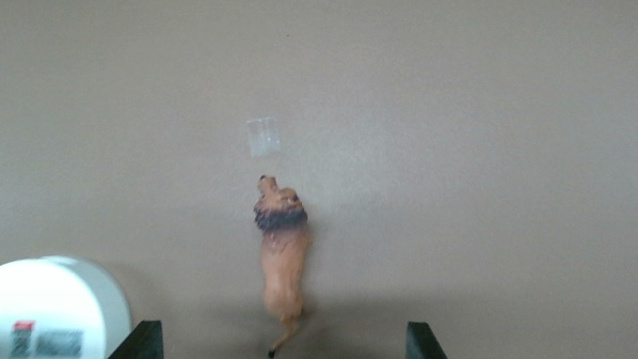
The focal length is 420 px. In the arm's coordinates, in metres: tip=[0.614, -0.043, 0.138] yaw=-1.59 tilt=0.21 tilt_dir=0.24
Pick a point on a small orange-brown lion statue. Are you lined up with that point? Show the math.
Small orange-brown lion statue: at (281, 215)
Going straight down, the gripper lands at: (310, 280)
Error right in the image ≈ -0.017 m
Error up in the image ≈ 0.049 m
Image right, in the arm's axes = (cos(yaw), sin(yaw)) = (cos(-1.59), sin(-1.59)) = (-0.019, -1.000)
Image up, in the arm's axes = (-sin(yaw), cos(yaw)) = (1.000, -0.019)
Move = error right × image right + error up × image up = -0.017 × (-0.019, -1.000) + 0.049 × (1.000, -0.019) = (0.049, 0.016) m
Target = tip + move = (0.614, -0.043) + (0.049, 0.016) = (0.663, -0.027) m
Length of the move = √(0.049² + 0.016²) = 0.052 m
Lined up (within 0.02 m)? 0.052 ≥ 0.02, so no
